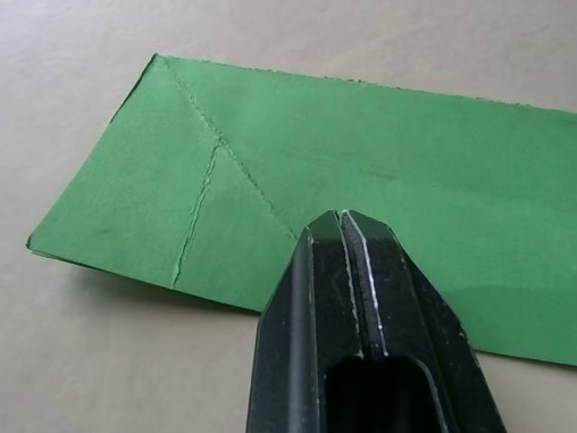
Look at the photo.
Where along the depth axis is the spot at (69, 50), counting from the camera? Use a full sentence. The spot at (69, 50) has a depth from the camera of 14.3 cm.
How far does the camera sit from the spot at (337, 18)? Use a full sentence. The depth of the spot at (337, 18) is 14.9 cm.
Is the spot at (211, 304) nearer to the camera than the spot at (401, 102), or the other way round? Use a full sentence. Between the spot at (401, 102) and the spot at (211, 304), the one closer to the camera is the spot at (211, 304).
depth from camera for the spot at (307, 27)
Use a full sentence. The distance between the lens and the spot at (307, 27) is 14.7 cm.
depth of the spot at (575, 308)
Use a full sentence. In this image, the depth of the spot at (575, 308) is roughly 9.2 cm.
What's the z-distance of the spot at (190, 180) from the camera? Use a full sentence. The spot at (190, 180) sits 11.2 cm from the camera.
